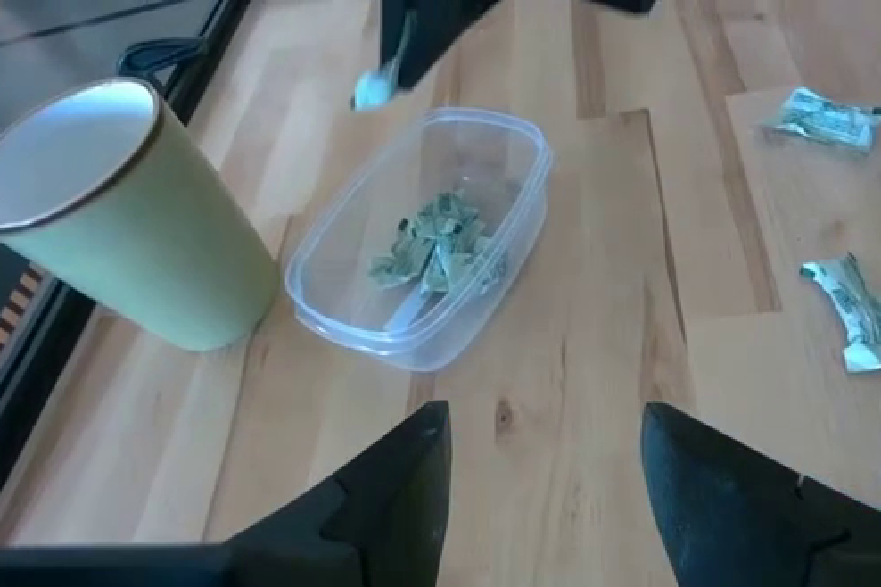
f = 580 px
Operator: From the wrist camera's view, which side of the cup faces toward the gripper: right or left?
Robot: right
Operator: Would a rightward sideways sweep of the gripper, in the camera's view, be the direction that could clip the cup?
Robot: no
